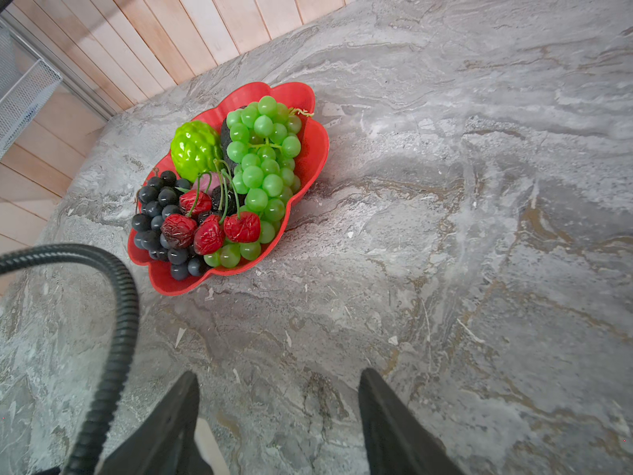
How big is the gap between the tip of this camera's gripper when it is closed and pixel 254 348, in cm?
14.3

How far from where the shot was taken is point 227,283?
0.869 ft

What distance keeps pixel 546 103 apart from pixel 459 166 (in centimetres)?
7.4

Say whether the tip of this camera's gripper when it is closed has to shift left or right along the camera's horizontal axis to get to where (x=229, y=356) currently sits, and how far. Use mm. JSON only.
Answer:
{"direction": "left", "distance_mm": 63}

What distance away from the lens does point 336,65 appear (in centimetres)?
35.8

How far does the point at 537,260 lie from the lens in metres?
0.189

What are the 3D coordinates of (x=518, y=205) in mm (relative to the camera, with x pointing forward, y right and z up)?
(207, 136, 21)

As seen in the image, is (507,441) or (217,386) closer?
(507,441)

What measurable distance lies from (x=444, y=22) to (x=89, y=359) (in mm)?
554

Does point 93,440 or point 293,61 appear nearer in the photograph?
point 93,440

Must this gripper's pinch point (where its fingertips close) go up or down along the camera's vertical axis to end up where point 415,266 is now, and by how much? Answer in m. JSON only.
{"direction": "up", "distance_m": 0.029}

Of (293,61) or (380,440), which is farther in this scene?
(293,61)

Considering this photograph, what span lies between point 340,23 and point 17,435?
26.61 inches

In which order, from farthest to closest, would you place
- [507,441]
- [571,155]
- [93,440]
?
1. [571,155]
2. [507,441]
3. [93,440]

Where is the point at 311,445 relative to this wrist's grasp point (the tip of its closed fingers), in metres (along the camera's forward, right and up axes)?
(0.088, 0.012, -0.082)

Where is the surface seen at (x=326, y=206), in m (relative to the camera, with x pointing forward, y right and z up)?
(0.264, 0.007, 0.029)

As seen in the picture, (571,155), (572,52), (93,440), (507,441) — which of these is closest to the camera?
(93,440)

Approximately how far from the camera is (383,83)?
30.9cm

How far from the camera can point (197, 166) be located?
0.285 meters

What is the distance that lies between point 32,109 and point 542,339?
0.860 metres

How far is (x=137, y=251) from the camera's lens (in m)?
0.269

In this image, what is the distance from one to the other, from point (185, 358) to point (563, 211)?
0.314 meters

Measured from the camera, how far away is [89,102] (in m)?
0.651

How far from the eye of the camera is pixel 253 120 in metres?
0.241

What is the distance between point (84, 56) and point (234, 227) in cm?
76.3

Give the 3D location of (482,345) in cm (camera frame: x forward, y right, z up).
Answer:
(17.9, 9.7, -6.1)

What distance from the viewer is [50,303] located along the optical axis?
376 mm
